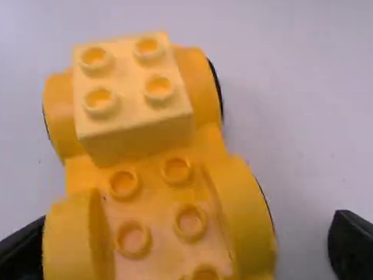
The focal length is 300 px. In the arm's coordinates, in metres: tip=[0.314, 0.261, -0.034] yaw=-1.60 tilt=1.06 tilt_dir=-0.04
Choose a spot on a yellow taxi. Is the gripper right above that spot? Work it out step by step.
Yellow taxi: at (162, 200)
Going straight down, the gripper lands at: (199, 229)
Gap right in the picture ≈ -0.010 m
Gap up in the picture ≈ 0.004 m
Picture right, in the arm's axes = (cos(yaw), sin(yaw)) = (cos(-1.60), sin(-1.60)) = (-0.029, -1.000)
Picture up, in the arm's axes = (-sin(yaw), cos(yaw)) = (1.000, -0.029)
Move = gap right × picture right + gap up × picture up = -0.010 × (-0.029, -1.000) + 0.004 × (1.000, -0.029) = (0.004, 0.010) m
Goal = tip + move = (0.314, 0.261) + (0.004, 0.010) = (0.318, 0.271) m
Distance to move = √(0.004² + 0.010²) = 0.011 m
Lined up (within 0.02 m)? 0.011 < 0.02, so yes
